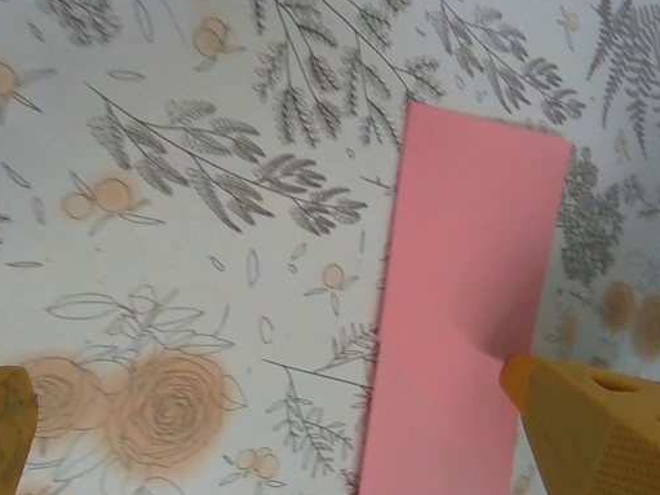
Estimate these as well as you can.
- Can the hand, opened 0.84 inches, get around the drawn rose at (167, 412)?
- no
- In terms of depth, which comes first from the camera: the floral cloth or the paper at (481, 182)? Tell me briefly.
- Looks like the floral cloth.
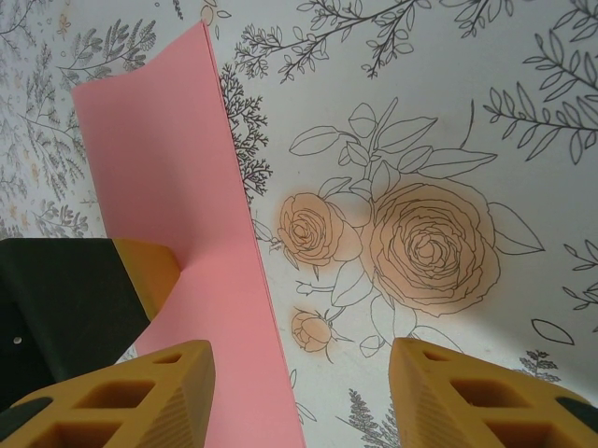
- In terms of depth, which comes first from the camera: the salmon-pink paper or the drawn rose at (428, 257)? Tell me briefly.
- Looks like the drawn rose.
